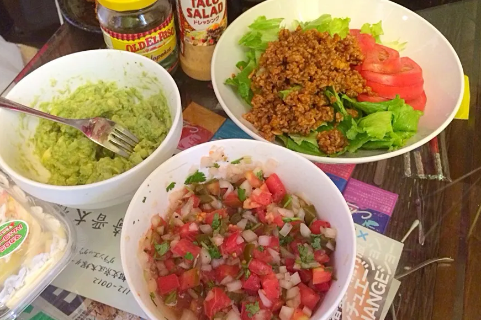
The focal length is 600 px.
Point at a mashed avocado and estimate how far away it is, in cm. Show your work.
Location: (84, 152)
Edges: (38, 156), (167, 104)
Apparent span = √((167 - 38)² + (156 - 104)²) = 139 px
Actual span ≈ 12.3 cm
Distance = focal length · actual span / apparent span = 600 · 12.3 / 139 = 53.1 cm
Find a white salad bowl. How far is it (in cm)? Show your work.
Location: (359, 14)
Edges: (220, 38), (463, 76)
Apparent span = √((463 - 220)² + (76 - 38)²) = 246 px
Actual span ≈ 24.0 cm
Distance = focal length · actual span / apparent span = 600 · 24.0 / 246 = 58.5 cm
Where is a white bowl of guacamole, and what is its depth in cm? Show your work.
Location: (67, 147)
Edges: (3, 165), (176, 88)
Apparent span = √((176 - 3)² + (165 - 88)²) = 189 px
Actual span ≈ 16.8 cm
Distance = focal length · actual span / apparent span = 600 · 16.8 / 189 = 53.3 cm
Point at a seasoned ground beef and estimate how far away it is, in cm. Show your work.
Location: (306, 81)
Edges: (254, 124), (354, 37)
Apparent span = √((354 - 254)² + (124 - 37)²) = 133 px
Actual span ≈ 12.0 cm
Distance = focal length · actual span / apparent span = 600 · 12.0 / 133 = 54.1 cm
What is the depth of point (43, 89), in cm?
54.4
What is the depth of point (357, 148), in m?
0.527
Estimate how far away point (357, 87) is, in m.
0.549
